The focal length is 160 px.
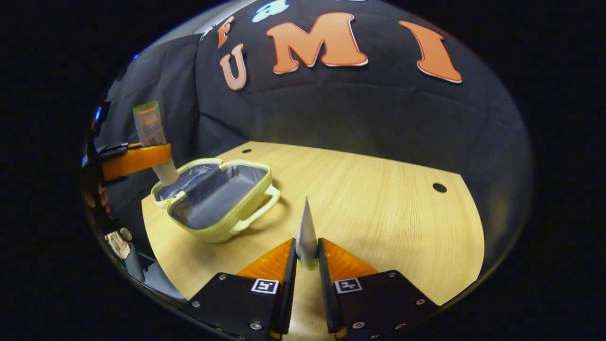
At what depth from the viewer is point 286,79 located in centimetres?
46.8

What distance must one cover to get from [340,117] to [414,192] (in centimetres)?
38.6

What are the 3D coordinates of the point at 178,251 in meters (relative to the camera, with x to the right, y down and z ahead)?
(-0.319, 0.195, 0.269)

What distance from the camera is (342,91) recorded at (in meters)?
0.420

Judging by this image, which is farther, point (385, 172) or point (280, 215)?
point (385, 172)

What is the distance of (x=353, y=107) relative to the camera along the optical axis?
45.0cm

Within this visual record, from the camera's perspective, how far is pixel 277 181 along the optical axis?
0.492 meters

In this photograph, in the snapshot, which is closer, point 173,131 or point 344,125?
point 344,125

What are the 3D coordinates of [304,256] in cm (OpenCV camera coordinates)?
(0.3, 7.2, 12.6)

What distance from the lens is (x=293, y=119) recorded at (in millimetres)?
611

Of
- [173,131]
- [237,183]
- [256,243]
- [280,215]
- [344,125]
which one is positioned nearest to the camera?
[256,243]

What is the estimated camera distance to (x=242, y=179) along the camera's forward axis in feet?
1.521

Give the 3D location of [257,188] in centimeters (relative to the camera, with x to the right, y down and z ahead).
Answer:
(-9.5, 0.8, 33.3)

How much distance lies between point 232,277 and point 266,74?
713 mm

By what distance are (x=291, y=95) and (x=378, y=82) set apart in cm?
33.1

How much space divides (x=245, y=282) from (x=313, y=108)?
0.611m

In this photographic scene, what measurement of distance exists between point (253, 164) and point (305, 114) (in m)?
0.329

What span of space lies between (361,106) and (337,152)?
0.246 meters

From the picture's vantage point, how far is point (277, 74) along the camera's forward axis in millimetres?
457

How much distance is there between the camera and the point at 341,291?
6.3 centimetres

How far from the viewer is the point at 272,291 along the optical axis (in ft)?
0.210

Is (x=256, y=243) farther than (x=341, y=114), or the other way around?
(x=341, y=114)

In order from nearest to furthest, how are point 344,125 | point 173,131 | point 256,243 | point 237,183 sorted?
point 256,243
point 237,183
point 344,125
point 173,131
